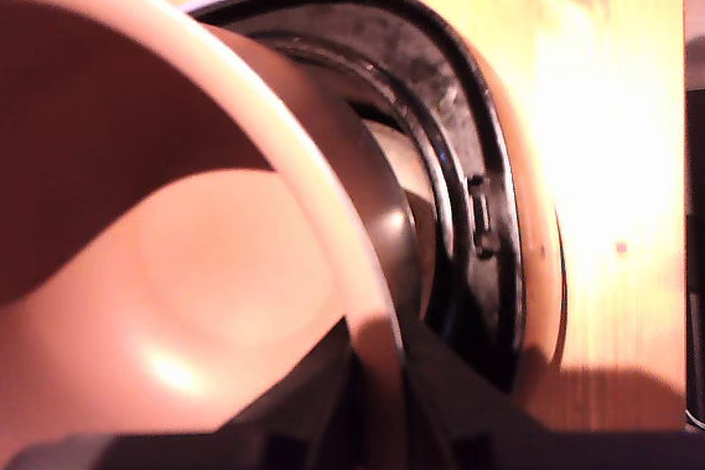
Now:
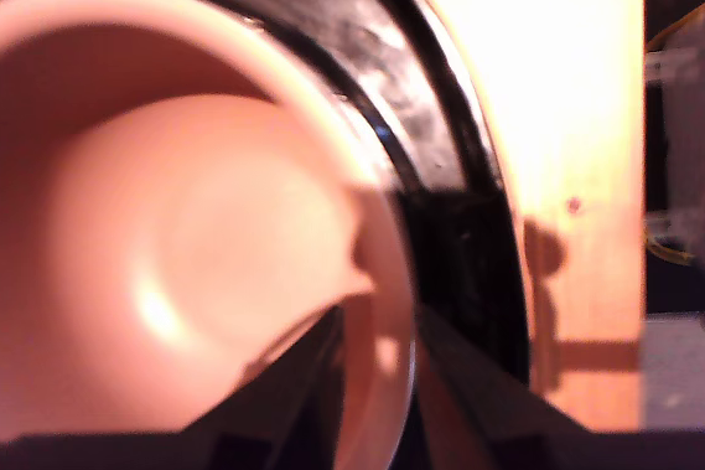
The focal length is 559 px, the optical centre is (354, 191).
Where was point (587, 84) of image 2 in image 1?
[635, 146]
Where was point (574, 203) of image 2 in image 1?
[621, 247]
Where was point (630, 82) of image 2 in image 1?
[672, 146]
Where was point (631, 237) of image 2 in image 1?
[675, 282]
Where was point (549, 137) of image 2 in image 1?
[600, 188]
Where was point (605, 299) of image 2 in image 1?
[649, 335]
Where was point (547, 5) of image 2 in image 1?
[601, 82]
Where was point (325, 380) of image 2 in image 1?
on the gripper
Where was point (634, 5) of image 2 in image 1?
[677, 84]
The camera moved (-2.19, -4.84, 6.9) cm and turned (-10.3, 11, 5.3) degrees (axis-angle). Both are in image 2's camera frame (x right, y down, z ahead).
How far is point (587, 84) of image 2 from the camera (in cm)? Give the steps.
In image 1: (635, 146)
Lens distortion: small
Corrected for the turn = (635, 146) rotated by (10.3, -11, -5.3) degrees = (508, 29)
Parallax in x = 508 - 587 = -79 px
Pixels from centre = 508 - 354 = 154 px
Depth = (focal length * move right - pixels from centre * move ahead) / parallax = (559 * (-2.19) - 154 * 6.9) / (-79) = (-1224.21 - 1062.6) / (-79) = -2286.81 / (-79) = 28.9 cm
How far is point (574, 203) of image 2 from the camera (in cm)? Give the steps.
In image 1: (621, 247)
Lens distortion: small
Corrected for the turn = (621, 247) rotated by (10.3, -11, -5.3) degrees = (498, 127)
Parallax in x = 498 - 574 = -76 px
Pixels from centre = 498 - 354 = 144 px
Depth = (focal length * move right - pixels from centre * move ahead) / parallax = (559 * (-2.19) - 144 * 6.9) / (-76) = (-1224.21 - 993.6) / (-76) = -2217.81 / (-76) = 29.2 cm
